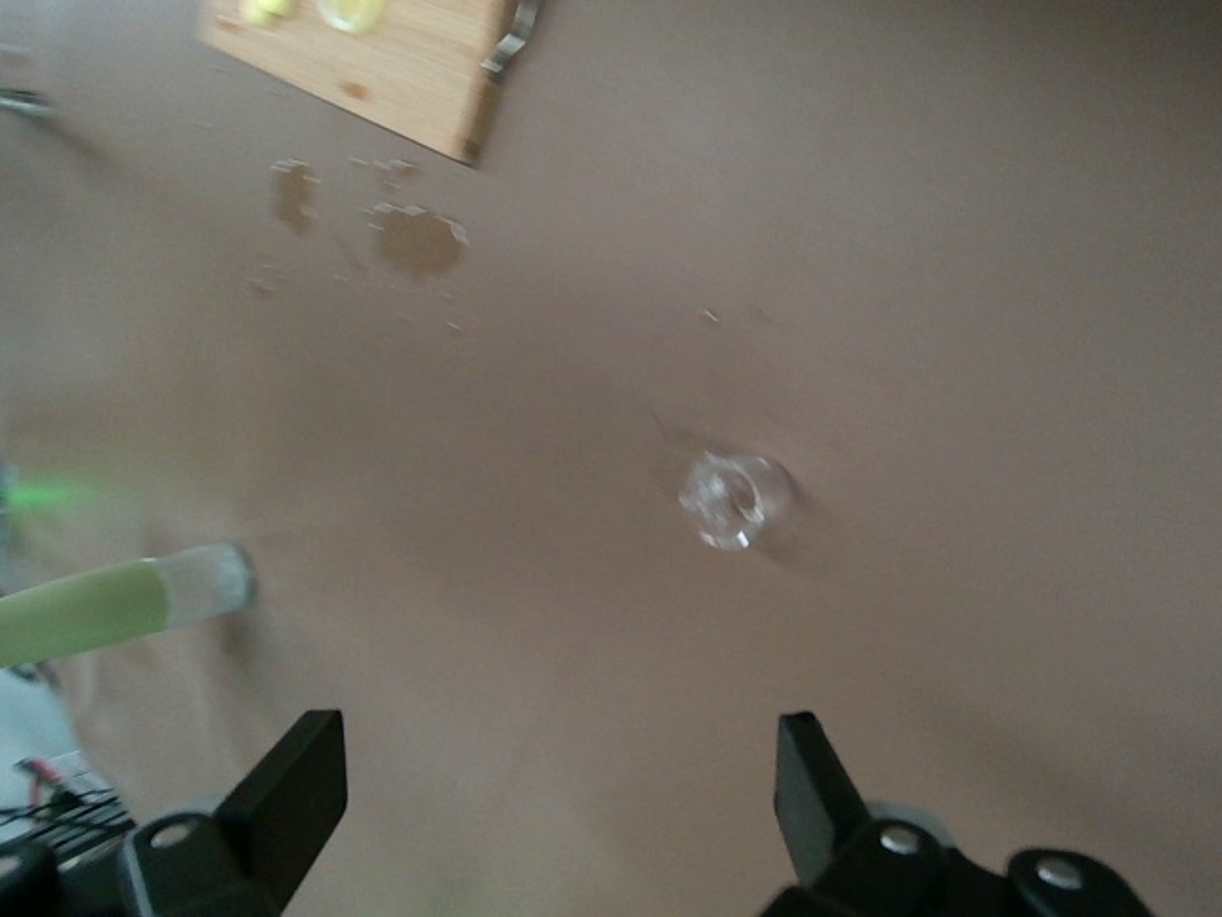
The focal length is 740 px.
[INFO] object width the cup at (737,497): 0.068 m
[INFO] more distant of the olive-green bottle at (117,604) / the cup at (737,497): the olive-green bottle
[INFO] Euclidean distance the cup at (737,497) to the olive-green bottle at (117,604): 0.553 m
